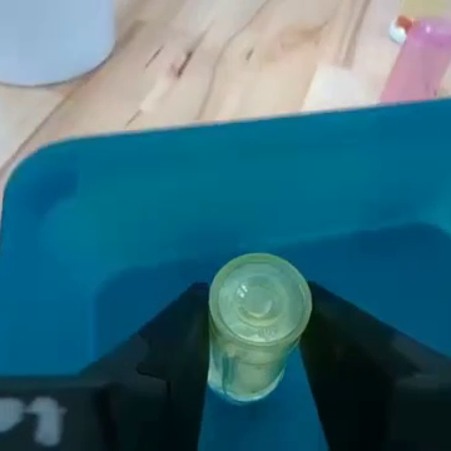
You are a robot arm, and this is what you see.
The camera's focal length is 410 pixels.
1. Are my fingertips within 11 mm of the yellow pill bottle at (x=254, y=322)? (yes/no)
No.
